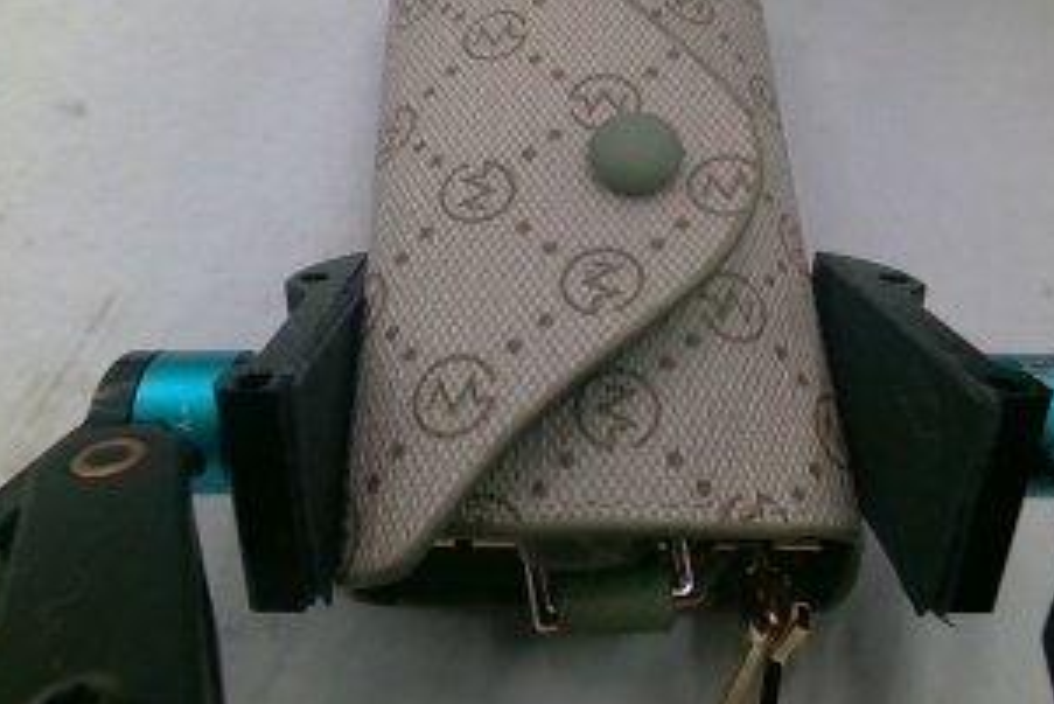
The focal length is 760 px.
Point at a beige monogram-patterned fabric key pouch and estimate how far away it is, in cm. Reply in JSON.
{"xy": [597, 415], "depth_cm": 7.6}
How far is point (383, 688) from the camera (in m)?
0.09
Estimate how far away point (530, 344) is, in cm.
7.6
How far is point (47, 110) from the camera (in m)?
0.13
